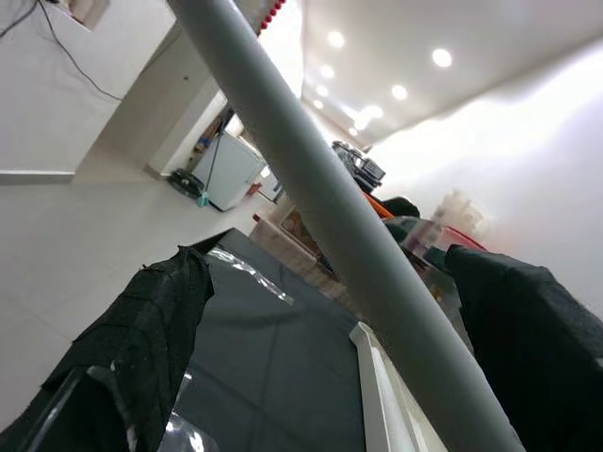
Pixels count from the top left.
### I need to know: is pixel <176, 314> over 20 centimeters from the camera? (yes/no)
no

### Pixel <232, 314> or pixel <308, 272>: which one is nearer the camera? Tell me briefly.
Comparing pixel <232, 314> with pixel <308, 272>, the nearer to the camera is pixel <232, 314>.

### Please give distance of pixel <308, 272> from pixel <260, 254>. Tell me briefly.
The distance of pixel <308, 272> from pixel <260, 254> is about 46.1 centimeters.

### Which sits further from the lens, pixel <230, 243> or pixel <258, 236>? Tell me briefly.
Between pixel <258, 236> and pixel <230, 243>, the one lying at greater depth is pixel <258, 236>.

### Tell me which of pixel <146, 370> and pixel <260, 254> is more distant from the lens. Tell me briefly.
For pixel <146, 370> versus pixel <260, 254>, the deeper object is pixel <260, 254>.

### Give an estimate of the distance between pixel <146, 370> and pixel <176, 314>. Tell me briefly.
Straight-line distance, pixel <146, 370> to pixel <176, 314>: 1.3 centimeters.

